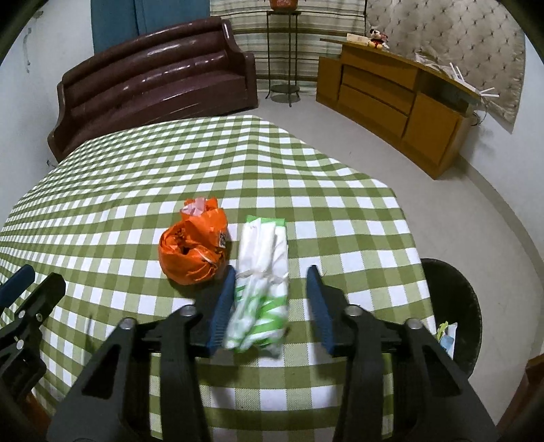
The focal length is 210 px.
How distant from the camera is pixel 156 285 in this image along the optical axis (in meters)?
0.128

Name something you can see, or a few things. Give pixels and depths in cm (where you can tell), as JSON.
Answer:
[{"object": "green checked tablecloth", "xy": [135, 169], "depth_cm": 24.1}, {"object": "crumpled orange plastic bag", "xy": [193, 250], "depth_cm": 11.0}, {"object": "black trash bin", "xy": [456, 306]}]

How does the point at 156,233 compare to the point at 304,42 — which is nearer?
the point at 156,233

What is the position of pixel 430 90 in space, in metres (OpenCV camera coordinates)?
(1.038, -0.849, 0.886)

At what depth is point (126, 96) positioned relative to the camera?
1228 mm

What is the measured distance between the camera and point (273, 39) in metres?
1.386

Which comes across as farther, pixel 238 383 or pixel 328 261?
pixel 328 261

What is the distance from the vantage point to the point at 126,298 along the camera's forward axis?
0.120 metres

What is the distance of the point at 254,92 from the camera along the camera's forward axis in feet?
5.042

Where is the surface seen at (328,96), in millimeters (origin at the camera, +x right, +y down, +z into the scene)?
(492, -1100, 1591)

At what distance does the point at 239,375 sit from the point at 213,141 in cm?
27.6

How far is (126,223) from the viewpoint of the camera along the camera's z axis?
0.161m

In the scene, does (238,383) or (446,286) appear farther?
(446,286)

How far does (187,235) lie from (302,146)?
0.205 m

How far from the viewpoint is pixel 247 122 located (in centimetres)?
30.9

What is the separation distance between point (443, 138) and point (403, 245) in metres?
1.274

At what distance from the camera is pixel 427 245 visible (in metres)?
0.785

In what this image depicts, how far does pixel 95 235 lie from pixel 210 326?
17.8 cm
